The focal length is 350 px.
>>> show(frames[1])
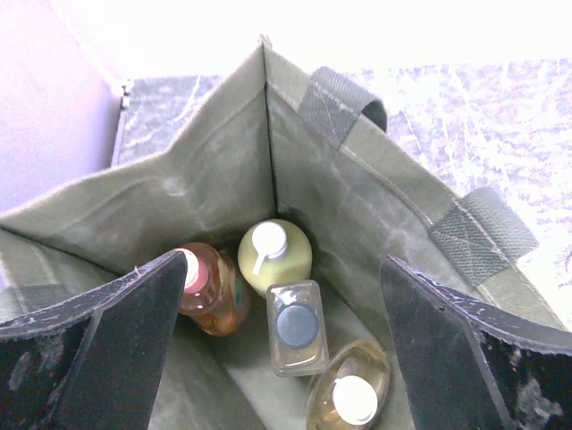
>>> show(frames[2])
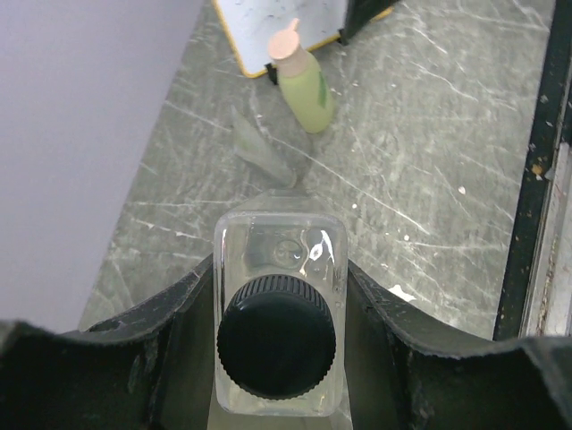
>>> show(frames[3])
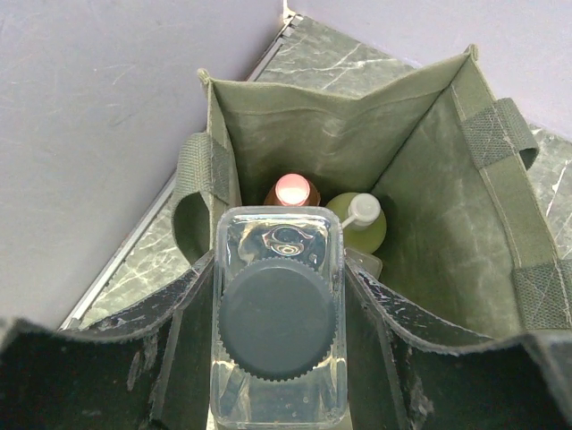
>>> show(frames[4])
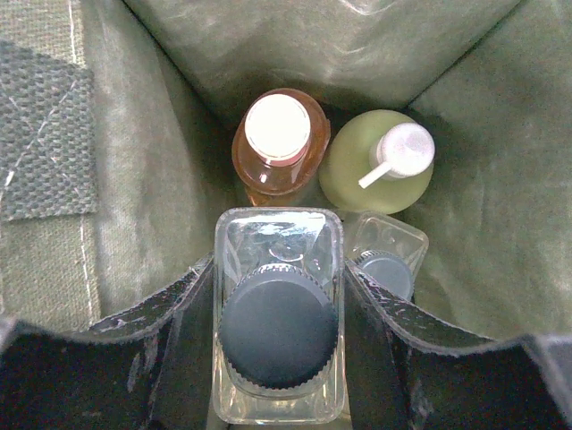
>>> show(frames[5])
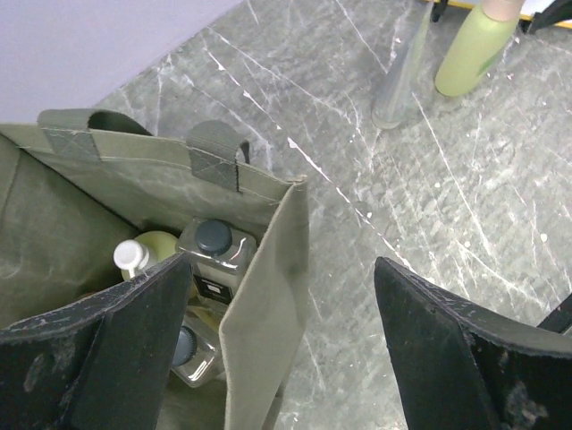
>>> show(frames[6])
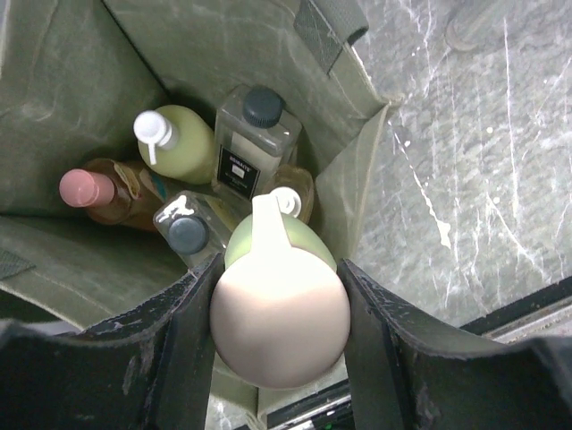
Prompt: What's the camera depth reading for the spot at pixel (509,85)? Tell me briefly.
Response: 468 millimetres from the camera.

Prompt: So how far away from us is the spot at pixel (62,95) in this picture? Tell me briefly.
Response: About 257 millimetres from the camera.

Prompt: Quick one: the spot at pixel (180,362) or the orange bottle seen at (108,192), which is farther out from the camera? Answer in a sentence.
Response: The orange bottle seen at (108,192) is the more distant one.

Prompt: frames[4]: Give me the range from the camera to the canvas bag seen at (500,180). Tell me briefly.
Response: Estimated at 201 millimetres.

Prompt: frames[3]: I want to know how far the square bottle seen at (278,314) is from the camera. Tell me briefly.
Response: Somewhere near 110 millimetres.

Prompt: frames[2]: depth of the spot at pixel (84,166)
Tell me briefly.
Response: I'd estimate 645 millimetres.

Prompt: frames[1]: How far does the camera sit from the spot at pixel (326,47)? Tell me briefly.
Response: Maybe 544 millimetres.

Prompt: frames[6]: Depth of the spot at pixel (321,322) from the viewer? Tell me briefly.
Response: Around 118 millimetres.

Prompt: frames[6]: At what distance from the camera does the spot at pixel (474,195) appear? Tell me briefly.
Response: 470 millimetres, roughly.

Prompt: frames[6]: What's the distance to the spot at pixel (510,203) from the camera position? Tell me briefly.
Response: It's roughly 469 millimetres from the lens.

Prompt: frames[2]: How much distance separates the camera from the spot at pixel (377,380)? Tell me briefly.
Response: Somewhere near 69 millimetres.

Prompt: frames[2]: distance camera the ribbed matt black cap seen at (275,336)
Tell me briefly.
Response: Maybe 103 millimetres.

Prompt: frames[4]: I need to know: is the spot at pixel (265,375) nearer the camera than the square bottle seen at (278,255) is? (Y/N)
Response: Y

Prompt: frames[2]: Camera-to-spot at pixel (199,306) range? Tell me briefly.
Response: 91 millimetres, roughly.

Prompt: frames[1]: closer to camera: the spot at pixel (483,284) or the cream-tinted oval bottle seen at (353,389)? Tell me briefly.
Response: The spot at pixel (483,284) is nearer.

